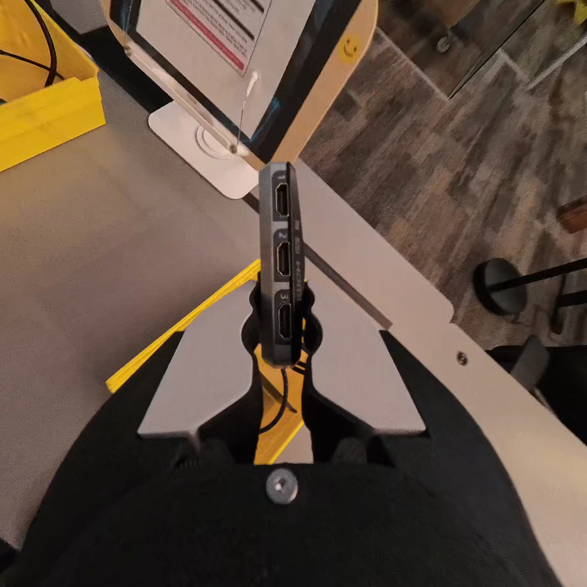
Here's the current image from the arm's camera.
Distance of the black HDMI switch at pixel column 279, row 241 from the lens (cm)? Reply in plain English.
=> In this image, the depth of the black HDMI switch at pixel column 279, row 241 is roughly 11.9 centimeters.
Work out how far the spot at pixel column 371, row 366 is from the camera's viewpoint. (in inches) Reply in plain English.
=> The spot at pixel column 371, row 366 appears at a camera distance of 3.2 inches.
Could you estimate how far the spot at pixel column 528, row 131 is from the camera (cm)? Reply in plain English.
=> Seen from the camera, the spot at pixel column 528, row 131 lies at a depth of 256.6 centimeters.
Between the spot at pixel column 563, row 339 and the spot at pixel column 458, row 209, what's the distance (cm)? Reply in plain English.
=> The 3D distance between the spot at pixel column 563, row 339 and the spot at pixel column 458, row 209 comes to 116.5 centimeters.
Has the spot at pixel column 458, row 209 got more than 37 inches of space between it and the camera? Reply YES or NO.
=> YES
